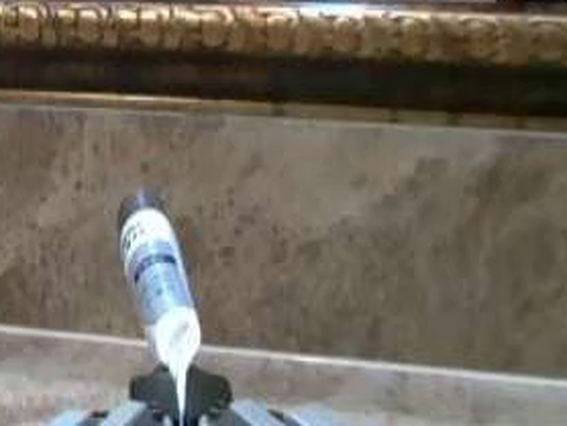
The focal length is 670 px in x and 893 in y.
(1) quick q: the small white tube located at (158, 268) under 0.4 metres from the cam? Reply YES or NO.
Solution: YES
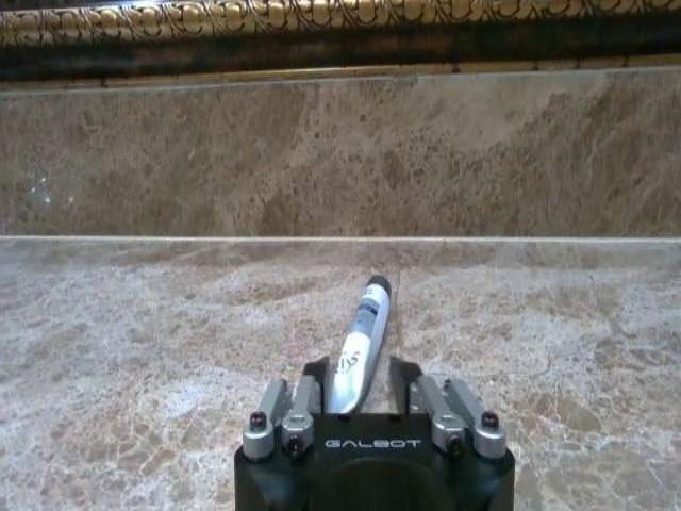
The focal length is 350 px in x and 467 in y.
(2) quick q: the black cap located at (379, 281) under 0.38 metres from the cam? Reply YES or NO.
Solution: YES
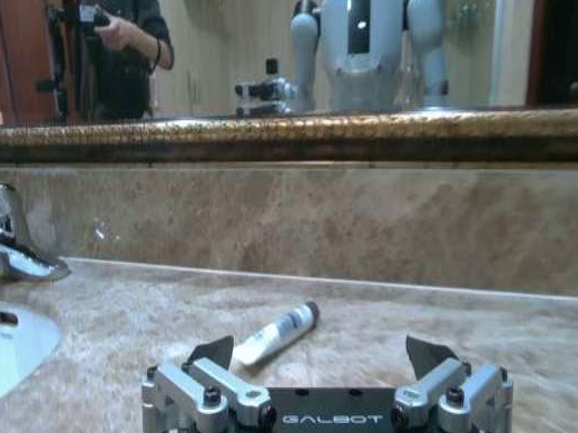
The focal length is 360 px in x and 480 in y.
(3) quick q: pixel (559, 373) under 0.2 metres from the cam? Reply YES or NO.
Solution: NO
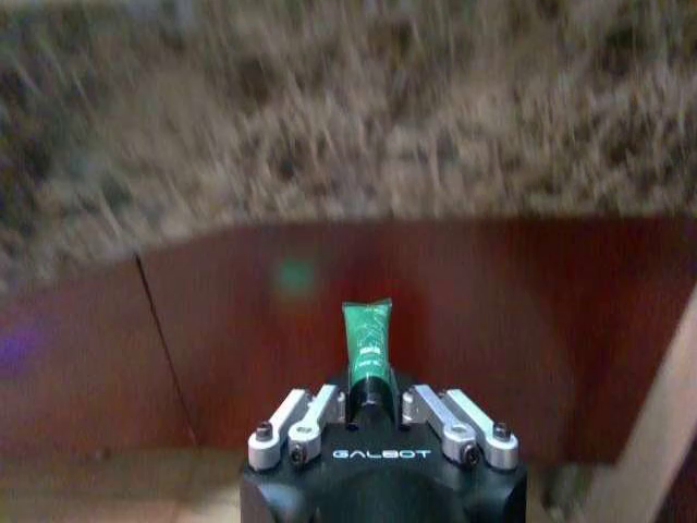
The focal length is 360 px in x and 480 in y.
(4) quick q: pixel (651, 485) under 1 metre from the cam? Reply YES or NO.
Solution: YES
